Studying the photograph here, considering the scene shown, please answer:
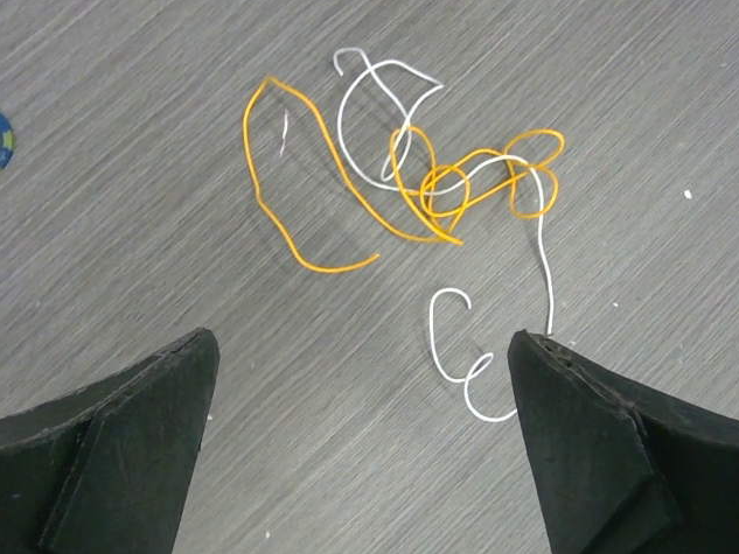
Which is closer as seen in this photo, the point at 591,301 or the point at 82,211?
the point at 82,211

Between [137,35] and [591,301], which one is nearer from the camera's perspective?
[137,35]

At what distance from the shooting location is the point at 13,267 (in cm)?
26.4

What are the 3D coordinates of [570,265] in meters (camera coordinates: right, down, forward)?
(0.118, -0.007, 0.292)

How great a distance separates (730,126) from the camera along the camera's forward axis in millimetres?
300

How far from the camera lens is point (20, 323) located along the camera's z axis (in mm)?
265

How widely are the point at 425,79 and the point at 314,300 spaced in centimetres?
13.8

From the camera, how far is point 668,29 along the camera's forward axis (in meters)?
0.295

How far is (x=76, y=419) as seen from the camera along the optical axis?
0.268 ft

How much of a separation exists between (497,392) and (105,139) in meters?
0.256

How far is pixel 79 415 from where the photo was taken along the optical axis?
3.30 inches

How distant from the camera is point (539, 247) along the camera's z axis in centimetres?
28.7

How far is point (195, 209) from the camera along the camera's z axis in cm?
27.2

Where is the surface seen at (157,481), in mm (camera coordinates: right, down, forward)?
(-44, 43, 105)

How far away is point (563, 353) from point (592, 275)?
0.642ft

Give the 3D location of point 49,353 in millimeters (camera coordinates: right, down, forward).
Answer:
(-168, 40, 266)

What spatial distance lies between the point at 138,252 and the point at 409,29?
192 millimetres

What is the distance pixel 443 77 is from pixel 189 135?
143 millimetres

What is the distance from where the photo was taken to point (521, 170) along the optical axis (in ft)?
0.946

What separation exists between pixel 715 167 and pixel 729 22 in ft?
0.290

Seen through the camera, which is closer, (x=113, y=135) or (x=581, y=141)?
(x=113, y=135)
